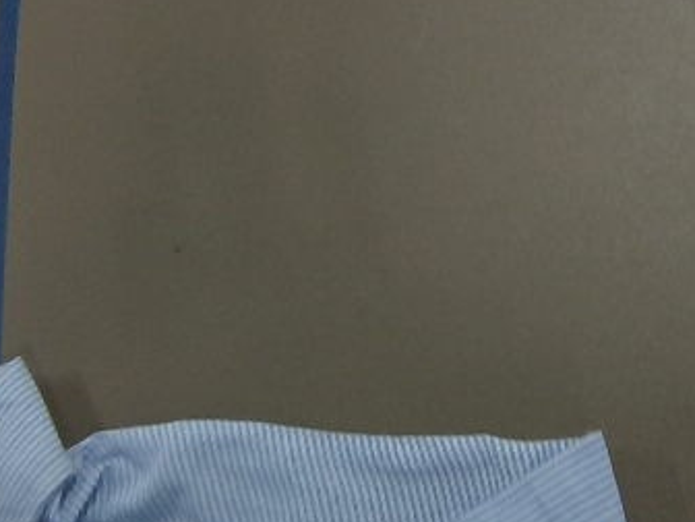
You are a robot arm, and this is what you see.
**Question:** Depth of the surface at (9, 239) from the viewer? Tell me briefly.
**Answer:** Roughly 382 mm from the viewpoint.

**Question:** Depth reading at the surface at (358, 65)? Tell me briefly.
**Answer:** It's about 368 mm away.

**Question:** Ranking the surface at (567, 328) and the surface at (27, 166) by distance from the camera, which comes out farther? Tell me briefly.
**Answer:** The farther one is the surface at (27, 166).

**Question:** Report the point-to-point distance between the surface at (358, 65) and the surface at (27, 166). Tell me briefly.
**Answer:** I'd say 138 mm.

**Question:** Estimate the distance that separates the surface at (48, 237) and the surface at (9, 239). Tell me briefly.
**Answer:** Roughly 16 mm.

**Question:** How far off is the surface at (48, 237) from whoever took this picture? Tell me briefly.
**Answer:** It's about 379 mm away.

